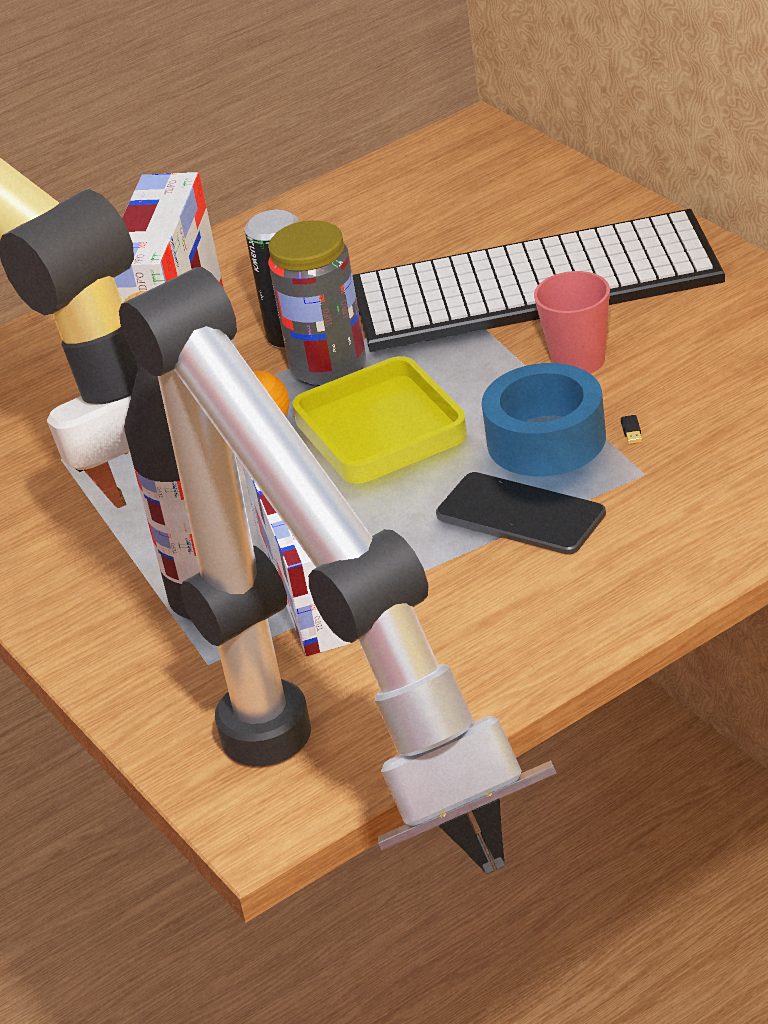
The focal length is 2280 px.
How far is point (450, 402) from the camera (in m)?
2.117
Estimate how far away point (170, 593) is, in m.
1.950
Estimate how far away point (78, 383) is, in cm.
191.5
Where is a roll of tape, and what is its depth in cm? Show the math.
Location: (547, 438)
Edge pixels: (484, 425), (603, 413)
Apparent size = sqrt((603 - 484)^2 + (425 - 413)^2) = 120 px
Actual size ≈ 10.6 cm
Distance = focal length * actual size / apparent size = 2280 * 10.6 / 120 = 201.4 cm
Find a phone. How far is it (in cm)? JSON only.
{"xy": [521, 512], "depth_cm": 199.4}
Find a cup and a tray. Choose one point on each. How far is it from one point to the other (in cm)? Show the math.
Cup: pixel (574, 318), depth ≈ 210.9 cm
Tray: pixel (379, 419), depth ≈ 214.3 cm
Gap across the image ≈ 20.3 cm
Depth gap = 214.3 - 210.9 = 3.4 cm
Total distance = sqrt(gap across the image^2 + depth gap^2) = sqrt(20.3^2 + 3.4^2) = 20.6 cm
